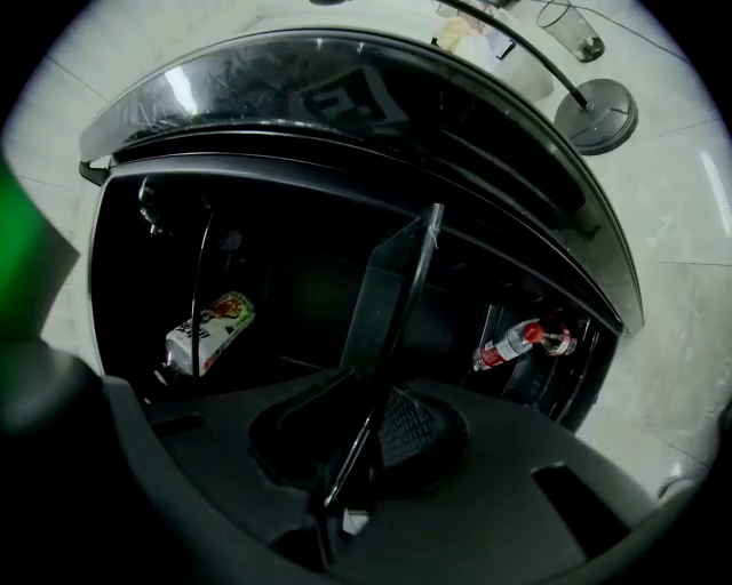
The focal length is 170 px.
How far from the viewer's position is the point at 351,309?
0.416 metres

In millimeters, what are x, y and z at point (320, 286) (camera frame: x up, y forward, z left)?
(3, 399, 105)

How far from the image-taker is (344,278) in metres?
0.405

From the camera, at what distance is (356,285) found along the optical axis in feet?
1.347

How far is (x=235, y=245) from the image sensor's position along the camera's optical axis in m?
0.284

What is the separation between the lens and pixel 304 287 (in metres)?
0.392

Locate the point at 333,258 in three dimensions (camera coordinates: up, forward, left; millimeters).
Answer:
(67, 394, 74)

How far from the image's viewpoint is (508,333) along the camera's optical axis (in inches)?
12.86

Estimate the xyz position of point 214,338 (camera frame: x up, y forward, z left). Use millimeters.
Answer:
(-84, 223, 247)

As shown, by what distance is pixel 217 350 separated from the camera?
227mm

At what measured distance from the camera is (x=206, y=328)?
216mm

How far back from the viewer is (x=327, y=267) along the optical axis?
1.299ft
